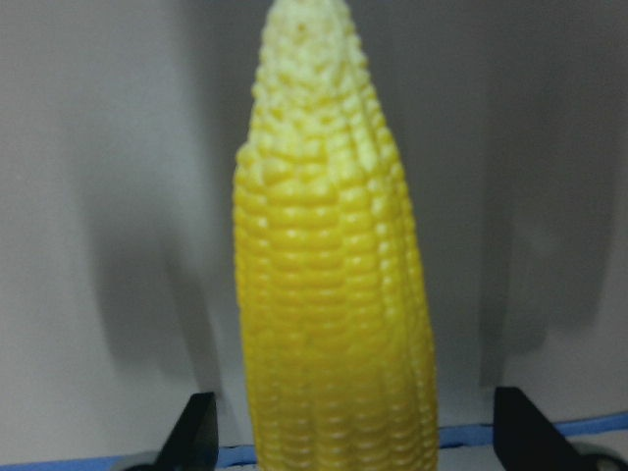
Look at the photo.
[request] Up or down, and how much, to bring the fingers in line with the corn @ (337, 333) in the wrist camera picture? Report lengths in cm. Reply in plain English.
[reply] The vertical component of the corn's offset from the gripper axis, in the wrist image, is 5 centimetres up.
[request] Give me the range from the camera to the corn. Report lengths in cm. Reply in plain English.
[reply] The camera is separated from the corn by 9 centimetres.
